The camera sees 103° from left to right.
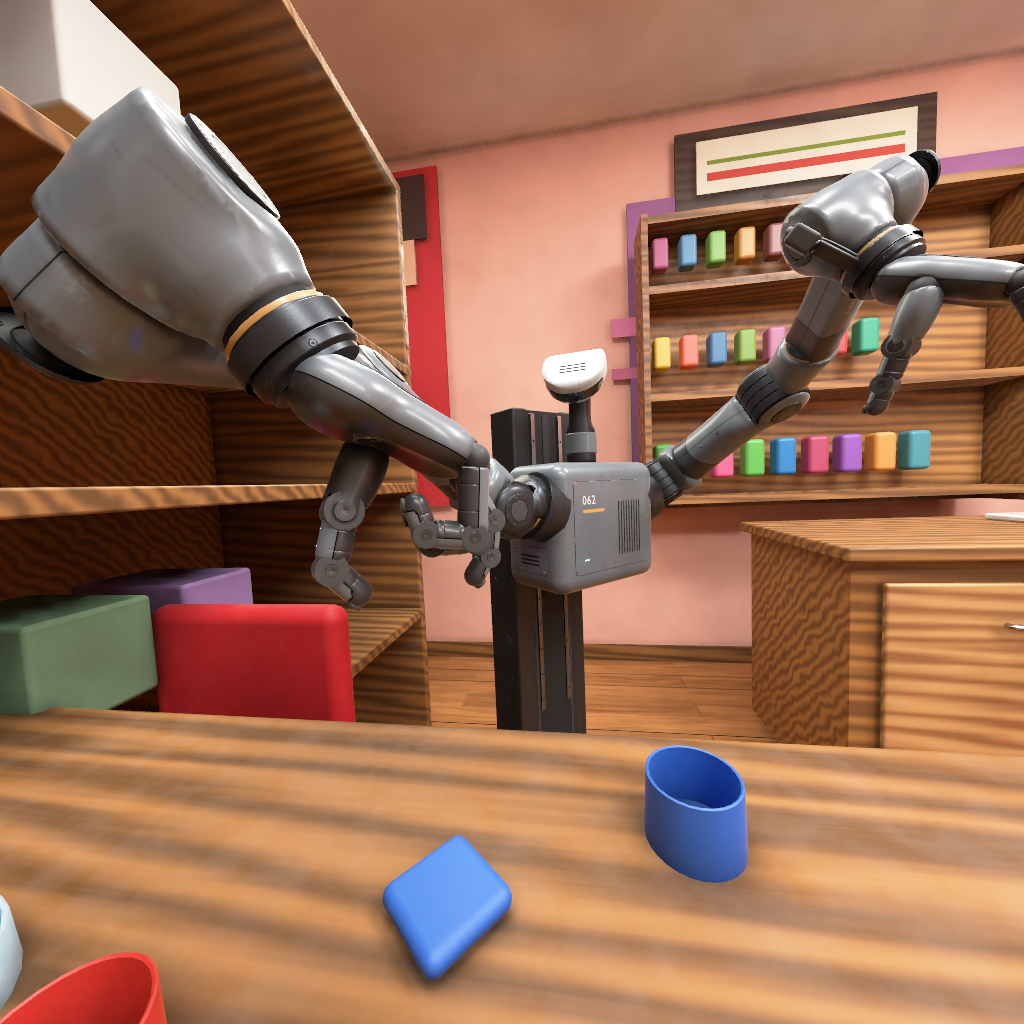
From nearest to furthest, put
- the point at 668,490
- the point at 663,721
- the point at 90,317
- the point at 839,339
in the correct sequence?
1. the point at 90,317
2. the point at 839,339
3. the point at 668,490
4. the point at 663,721

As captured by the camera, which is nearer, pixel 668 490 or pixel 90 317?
pixel 90 317

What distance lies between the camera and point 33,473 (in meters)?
1.135

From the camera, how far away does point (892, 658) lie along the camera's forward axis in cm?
107.0

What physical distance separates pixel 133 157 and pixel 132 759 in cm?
61.5

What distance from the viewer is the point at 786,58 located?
6.226 ft

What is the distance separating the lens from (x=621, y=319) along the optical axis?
7.318 ft

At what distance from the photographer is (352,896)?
0.305 metres

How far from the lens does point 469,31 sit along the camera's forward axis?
1.727 m

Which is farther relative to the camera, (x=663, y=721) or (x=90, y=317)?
(x=663, y=721)

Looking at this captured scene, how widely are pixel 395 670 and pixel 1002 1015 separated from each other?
1.659m

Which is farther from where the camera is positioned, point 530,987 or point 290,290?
point 530,987

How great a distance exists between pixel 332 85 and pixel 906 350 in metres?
1.530

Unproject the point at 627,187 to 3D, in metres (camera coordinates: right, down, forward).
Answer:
(0.631, -1.773, 2.208)

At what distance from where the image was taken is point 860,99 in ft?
6.621

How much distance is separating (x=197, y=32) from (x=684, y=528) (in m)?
2.514

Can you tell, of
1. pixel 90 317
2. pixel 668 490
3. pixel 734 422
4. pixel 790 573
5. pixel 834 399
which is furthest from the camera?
pixel 834 399

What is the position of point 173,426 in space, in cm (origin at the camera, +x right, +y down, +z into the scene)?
(-128.9, -32.5, 153.9)

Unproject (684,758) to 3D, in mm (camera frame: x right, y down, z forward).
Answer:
(160, 228, 375)

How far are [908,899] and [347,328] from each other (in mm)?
523

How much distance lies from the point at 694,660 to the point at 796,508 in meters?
1.013

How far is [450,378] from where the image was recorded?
2434mm

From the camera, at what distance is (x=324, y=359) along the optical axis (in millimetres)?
191
